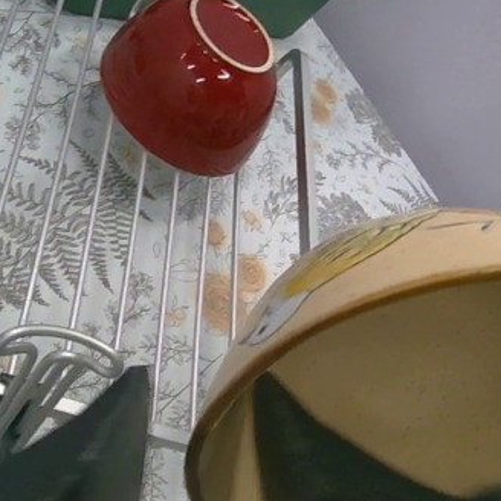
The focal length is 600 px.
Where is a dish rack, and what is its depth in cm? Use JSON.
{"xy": [8, 309], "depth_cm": 31.8}
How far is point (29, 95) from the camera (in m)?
0.39
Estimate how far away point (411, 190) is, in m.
0.63
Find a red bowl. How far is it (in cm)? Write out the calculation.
Location: (188, 69)
Edge pixels: (129, 21), (260, 133)
Apparent size = sqrt((260 - 129)**2 + (133 - 21)**2) = 172 px
Real size ~ 10.1 cm
Depth = focal length * real size / apparent size = 600 * 10.1 / 172 = 35.2 cm
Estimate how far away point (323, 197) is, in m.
0.53
